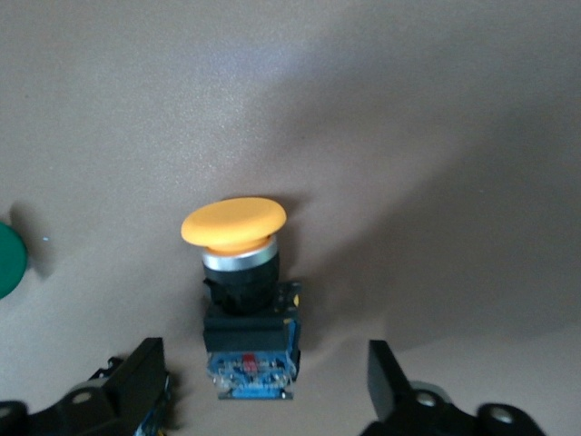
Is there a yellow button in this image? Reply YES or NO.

YES

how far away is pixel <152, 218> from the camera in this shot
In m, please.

0.158

